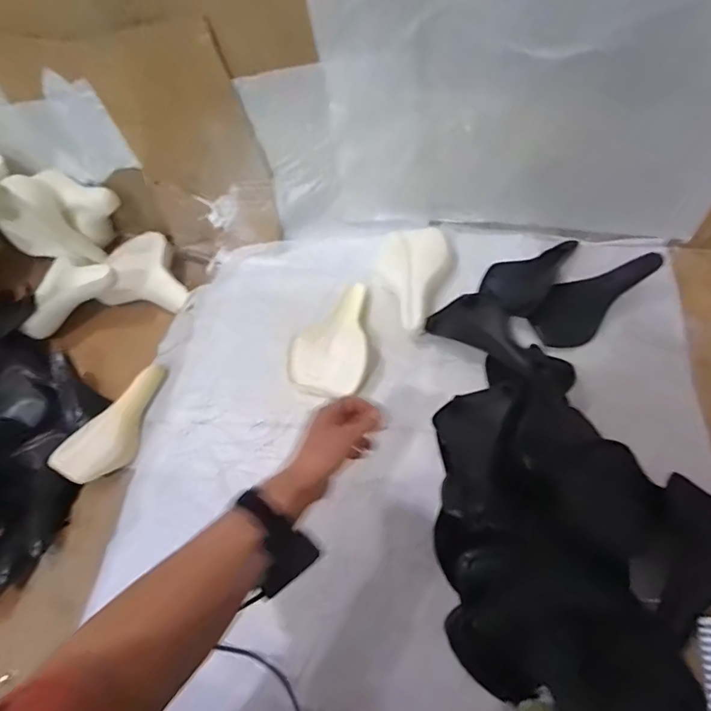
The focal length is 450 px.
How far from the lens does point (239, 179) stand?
878 millimetres

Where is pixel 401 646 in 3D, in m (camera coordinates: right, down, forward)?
(0.055, 0.346, 0.534)

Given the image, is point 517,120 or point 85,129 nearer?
point 517,120

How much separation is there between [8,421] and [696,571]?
42.75 inches

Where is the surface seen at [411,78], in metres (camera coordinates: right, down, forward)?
(0.081, -0.400, 0.649)

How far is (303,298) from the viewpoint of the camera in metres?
0.825

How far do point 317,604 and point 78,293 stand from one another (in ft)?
2.549

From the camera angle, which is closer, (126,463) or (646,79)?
(646,79)

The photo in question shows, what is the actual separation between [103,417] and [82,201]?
0.537 meters

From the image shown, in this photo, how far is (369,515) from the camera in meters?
0.612

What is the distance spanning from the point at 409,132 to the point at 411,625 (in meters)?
0.708

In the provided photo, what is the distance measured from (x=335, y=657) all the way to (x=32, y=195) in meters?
1.125

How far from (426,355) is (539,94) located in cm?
41.2

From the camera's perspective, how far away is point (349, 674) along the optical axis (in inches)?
20.69

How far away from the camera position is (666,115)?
1.975ft

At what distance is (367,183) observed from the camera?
0.824m

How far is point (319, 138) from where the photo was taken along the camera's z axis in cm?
75.8

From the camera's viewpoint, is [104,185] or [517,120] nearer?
[517,120]

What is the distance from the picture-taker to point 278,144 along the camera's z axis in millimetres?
788

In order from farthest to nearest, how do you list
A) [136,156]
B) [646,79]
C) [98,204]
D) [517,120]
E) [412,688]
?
[98,204] > [136,156] > [517,120] > [646,79] > [412,688]

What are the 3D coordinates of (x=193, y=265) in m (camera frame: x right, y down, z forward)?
(-0.396, -0.220, 1.098)

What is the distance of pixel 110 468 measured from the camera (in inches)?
27.14

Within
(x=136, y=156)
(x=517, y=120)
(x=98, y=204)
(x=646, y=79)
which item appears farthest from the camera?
(x=98, y=204)
